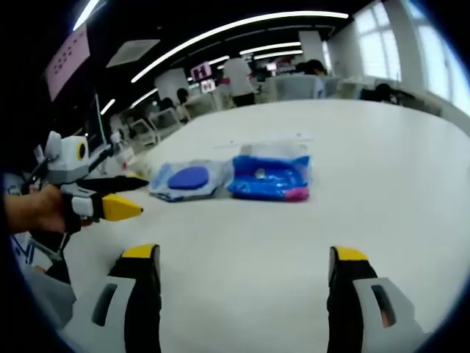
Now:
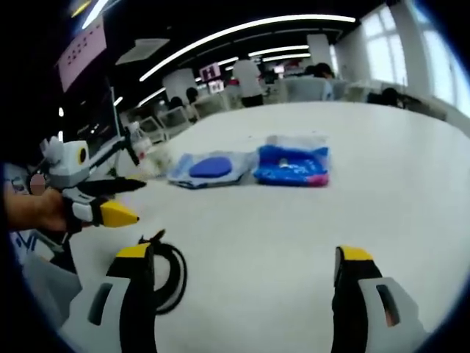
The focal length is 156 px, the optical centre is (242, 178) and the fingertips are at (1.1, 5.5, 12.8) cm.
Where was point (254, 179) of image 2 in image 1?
[228, 193]
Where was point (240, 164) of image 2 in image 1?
[216, 175]
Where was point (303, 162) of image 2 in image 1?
[282, 172]
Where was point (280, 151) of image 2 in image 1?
[256, 162]
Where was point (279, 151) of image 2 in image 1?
[255, 161]
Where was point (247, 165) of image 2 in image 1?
[222, 177]
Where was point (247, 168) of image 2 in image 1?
[222, 181]
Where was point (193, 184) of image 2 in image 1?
[170, 197]
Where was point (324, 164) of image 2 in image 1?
[305, 175]
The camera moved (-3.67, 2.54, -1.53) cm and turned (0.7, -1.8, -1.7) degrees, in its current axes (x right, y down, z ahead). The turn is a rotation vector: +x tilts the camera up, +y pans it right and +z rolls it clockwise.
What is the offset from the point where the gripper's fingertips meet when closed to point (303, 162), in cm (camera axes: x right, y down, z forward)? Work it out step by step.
Match in image 1: (282, 172)
Lens distortion: too large to triangulate
Estimated depth ≈ 26.5 cm
Right of the camera ≈ 11.1 cm
Down from the camera ≈ -3.0 cm
From the fingertips = (right, down, depth) − fingertips = (11.1, -3.0, 26.5) − (1.1, 5.5, 12.8) = (10.0, -8.5, 13.7) cm
Between the fingers? no
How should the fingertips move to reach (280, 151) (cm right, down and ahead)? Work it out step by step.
Match in image 1: (256, 162)
Lens distortion: too large to triangulate
Estimated depth ≈ 27.7 cm
Right of the camera ≈ 7.1 cm
Down from the camera ≈ -5.0 cm
From the fingertips = (right, down, depth) − fingertips = (7.1, -5.0, 27.7) − (1.1, 5.5, 12.8) = (6.0, -10.5, 14.9) cm
Between the fingers? no
